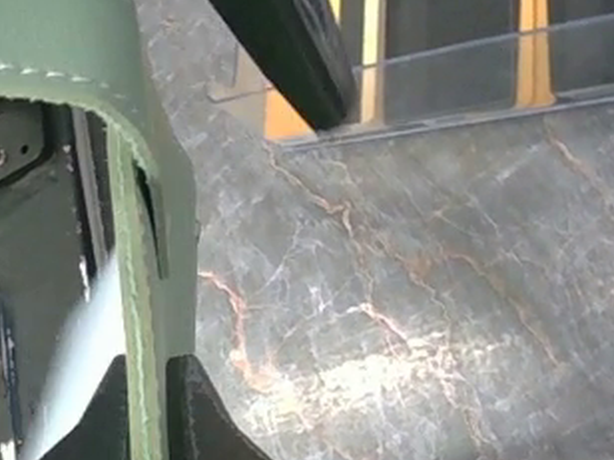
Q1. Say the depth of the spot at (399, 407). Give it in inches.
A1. Around 13.9 in.

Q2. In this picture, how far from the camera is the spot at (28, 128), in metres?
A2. Looks like 0.493 m.

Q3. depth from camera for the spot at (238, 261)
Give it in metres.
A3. Roughly 0.410 m from the viewpoint.

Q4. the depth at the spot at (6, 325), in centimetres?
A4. Maybe 46.2 cm.

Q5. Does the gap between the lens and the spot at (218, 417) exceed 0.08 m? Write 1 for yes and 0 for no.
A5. 1

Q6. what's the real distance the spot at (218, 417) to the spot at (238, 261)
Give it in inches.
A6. Approximately 11.8 in.

